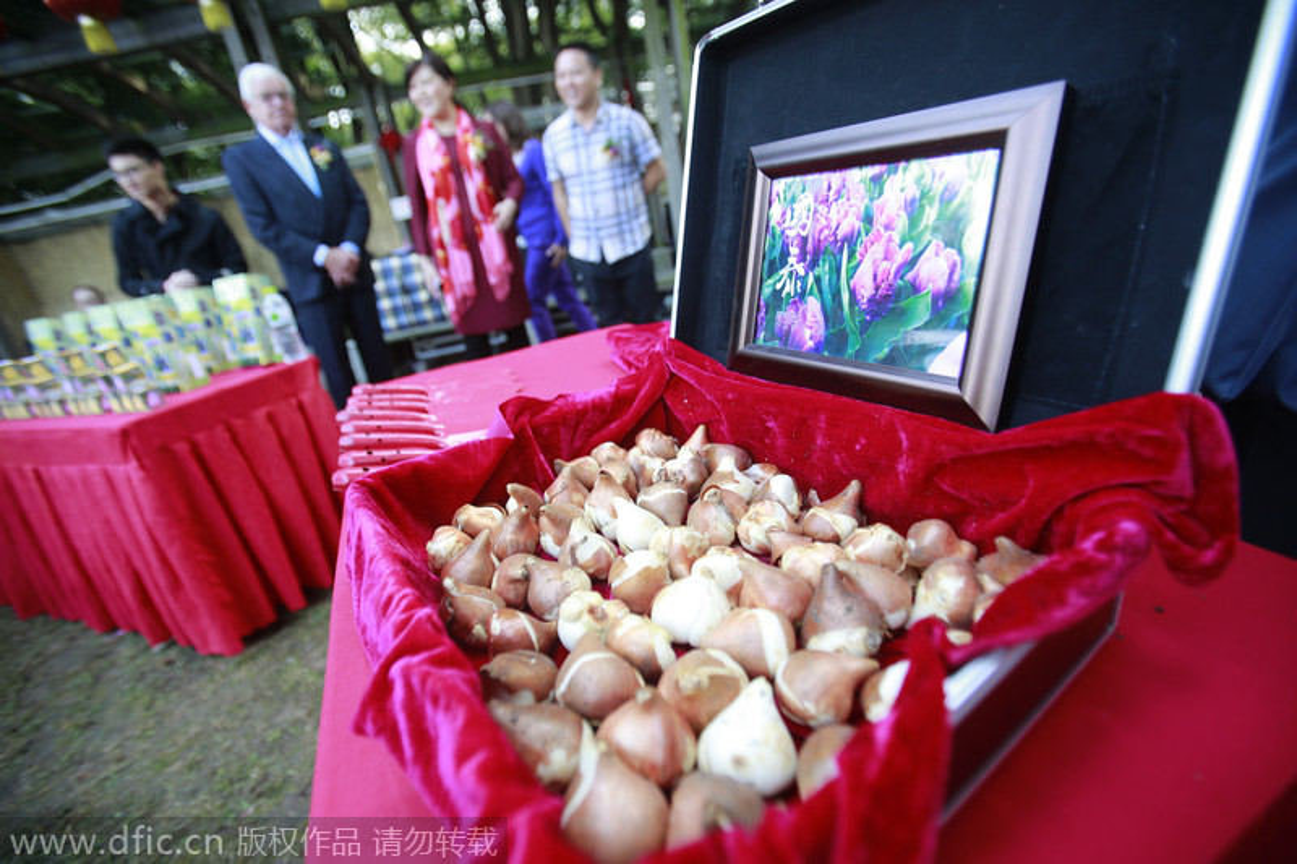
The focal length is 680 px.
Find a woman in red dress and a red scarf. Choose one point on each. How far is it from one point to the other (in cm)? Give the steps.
Woman in red dress: pixel (464, 213), depth ≈ 273.6 cm
Red scarf: pixel (453, 219), depth ≈ 271.6 cm
Difference in the image plane ≈ 5.2 cm
Depth difference = 273.6 - 271.6 = 2.0 cm
Total distance = √(difference in the image plane² + depth difference²) = √(5.2² + 2.0²) = 5.6 cm
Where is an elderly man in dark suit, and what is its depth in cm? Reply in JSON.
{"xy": [310, 229], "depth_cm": 252.2}
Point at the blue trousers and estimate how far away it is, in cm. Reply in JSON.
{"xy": [555, 289], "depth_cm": 359.1}
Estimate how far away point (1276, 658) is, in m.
0.92
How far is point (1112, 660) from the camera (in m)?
0.93
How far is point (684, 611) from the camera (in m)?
0.99
